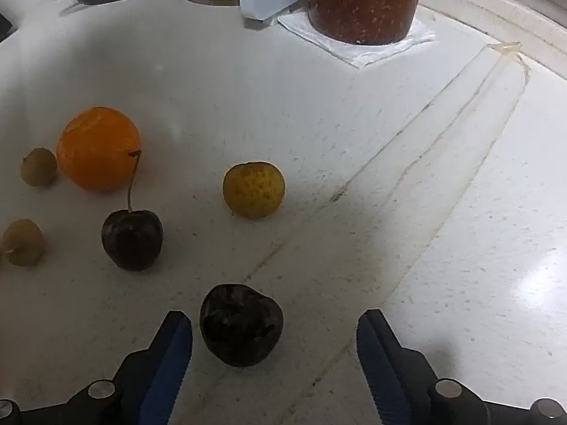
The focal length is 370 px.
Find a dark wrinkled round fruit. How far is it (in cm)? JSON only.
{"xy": [239, 320], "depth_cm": 12.1}
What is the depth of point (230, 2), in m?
0.307
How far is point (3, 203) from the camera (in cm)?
18.6
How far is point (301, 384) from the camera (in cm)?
12.8
